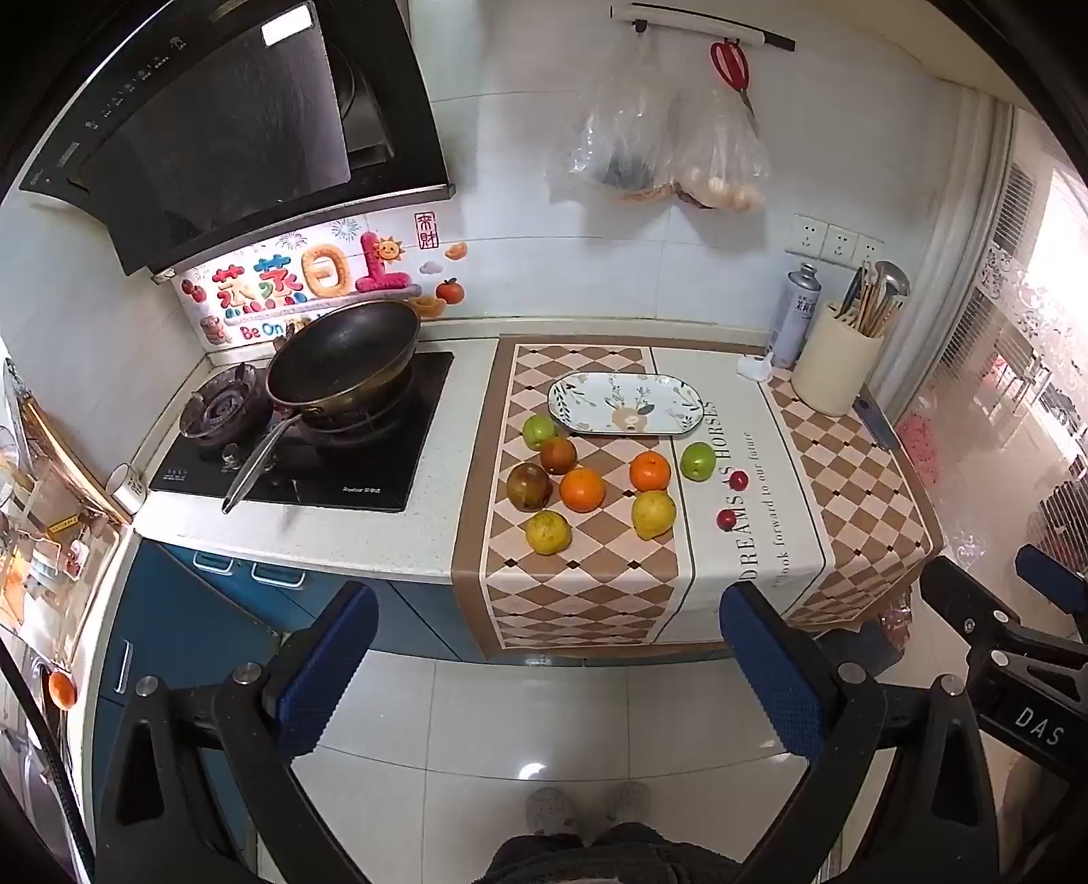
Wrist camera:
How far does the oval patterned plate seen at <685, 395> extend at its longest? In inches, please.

11.0 in.

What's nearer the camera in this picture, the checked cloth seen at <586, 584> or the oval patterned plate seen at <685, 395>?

The checked cloth.

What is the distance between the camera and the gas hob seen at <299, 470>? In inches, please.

26.0 in.

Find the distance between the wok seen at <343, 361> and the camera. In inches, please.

29.6 in.

